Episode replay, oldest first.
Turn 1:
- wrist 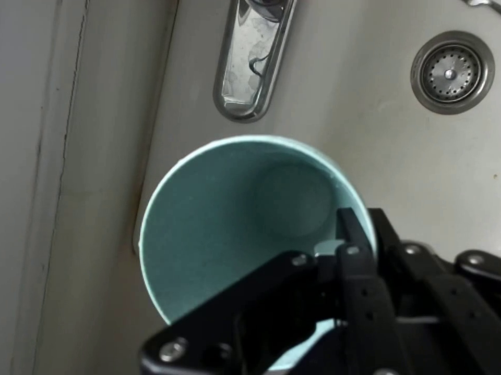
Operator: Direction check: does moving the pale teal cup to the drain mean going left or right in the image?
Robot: Right.
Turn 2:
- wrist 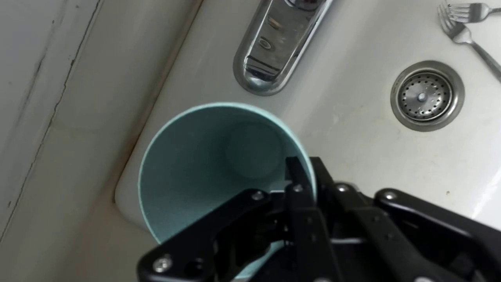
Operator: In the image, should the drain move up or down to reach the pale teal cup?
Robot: Down.
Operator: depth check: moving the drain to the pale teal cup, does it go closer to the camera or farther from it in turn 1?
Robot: Closer.
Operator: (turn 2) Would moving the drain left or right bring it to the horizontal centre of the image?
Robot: Left.
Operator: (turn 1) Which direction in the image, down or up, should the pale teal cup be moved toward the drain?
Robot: Up.
